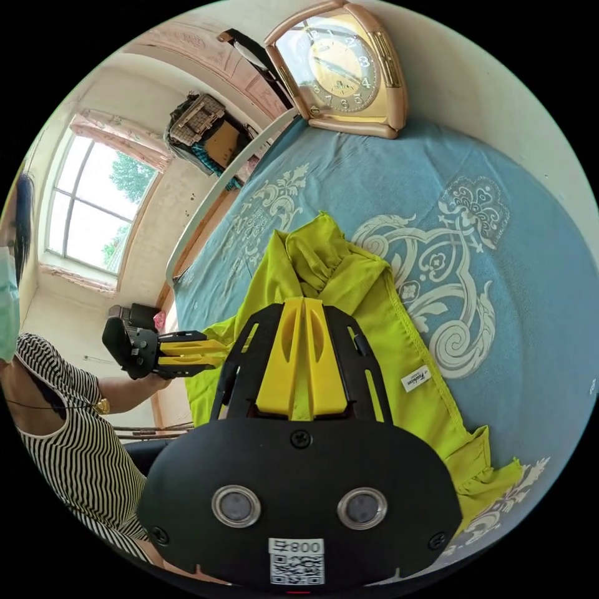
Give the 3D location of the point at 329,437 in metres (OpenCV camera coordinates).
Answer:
(0.009, 0.042, 0.045)

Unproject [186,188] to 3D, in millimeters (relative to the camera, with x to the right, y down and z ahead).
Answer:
(-1434, -1430, 1626)

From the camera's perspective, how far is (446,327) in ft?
0.47

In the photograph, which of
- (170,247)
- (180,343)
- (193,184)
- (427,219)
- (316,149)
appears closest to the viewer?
(427,219)

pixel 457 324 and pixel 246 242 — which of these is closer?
pixel 457 324

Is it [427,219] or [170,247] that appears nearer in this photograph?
[427,219]

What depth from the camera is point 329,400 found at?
6.1cm

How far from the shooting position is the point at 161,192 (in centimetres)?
148.4

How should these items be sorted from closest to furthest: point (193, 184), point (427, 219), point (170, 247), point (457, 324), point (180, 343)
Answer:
point (457, 324)
point (427, 219)
point (180, 343)
point (193, 184)
point (170, 247)

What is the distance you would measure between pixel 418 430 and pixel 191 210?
2743mm

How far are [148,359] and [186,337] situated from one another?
71 mm

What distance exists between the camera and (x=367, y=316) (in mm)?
195

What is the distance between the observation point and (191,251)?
234.4 cm

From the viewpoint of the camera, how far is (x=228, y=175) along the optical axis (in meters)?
0.41

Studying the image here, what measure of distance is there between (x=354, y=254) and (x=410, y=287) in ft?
0.26

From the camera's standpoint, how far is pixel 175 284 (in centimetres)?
58.3

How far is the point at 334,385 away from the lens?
0.07 m

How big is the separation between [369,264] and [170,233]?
277.9 cm

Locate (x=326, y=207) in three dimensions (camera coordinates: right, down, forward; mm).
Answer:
(41, -160, 268)

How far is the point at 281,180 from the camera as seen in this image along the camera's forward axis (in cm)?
36.7

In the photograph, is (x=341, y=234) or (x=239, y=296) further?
(x=239, y=296)

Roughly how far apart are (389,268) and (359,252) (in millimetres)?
43

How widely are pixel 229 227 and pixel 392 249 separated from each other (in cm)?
43.8
